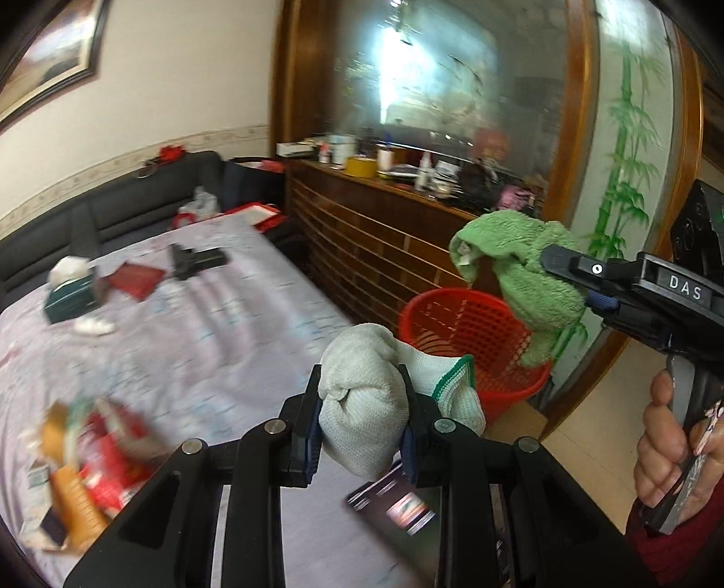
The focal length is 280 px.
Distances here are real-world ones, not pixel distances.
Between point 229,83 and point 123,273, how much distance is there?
4.956ft

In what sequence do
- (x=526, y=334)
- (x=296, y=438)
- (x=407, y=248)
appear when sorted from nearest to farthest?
(x=296, y=438) < (x=526, y=334) < (x=407, y=248)

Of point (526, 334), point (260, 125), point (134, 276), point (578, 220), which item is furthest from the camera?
point (260, 125)

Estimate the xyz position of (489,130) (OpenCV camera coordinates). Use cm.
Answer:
(34.2, -45.3, 58.2)

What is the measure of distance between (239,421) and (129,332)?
0.25 m

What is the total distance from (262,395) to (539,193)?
65.7 centimetres

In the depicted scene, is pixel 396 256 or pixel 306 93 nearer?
pixel 396 256

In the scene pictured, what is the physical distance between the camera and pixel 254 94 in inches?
51.33

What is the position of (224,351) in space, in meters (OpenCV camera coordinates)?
(-0.174, 0.064, 0.320)

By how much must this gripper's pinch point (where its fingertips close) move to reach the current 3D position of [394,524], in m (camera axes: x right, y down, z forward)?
(0.028, 0.147, 0.041)

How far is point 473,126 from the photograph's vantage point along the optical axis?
0.61 metres

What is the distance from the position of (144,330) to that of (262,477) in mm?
407

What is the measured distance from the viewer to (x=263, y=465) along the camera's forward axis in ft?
0.20

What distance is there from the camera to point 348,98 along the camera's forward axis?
940mm

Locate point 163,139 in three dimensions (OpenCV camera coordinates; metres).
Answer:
(-1.157, -0.949, 1.117)

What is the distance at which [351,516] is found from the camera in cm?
18.4

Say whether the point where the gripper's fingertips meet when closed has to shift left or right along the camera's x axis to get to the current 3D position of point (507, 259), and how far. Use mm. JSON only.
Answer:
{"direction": "right", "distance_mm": 94}

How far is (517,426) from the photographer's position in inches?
15.70

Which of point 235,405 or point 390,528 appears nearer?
point 390,528

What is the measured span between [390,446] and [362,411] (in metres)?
0.02

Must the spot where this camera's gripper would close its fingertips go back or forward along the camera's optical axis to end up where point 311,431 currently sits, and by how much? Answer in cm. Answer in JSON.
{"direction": "back", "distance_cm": 5.3}

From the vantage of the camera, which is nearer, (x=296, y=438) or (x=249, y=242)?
(x=296, y=438)

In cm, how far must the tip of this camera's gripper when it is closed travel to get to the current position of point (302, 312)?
27.2

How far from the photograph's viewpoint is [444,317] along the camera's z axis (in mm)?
419

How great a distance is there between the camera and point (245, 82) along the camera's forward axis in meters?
1.21

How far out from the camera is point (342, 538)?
0.545ft

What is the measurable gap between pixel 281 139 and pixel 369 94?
671mm
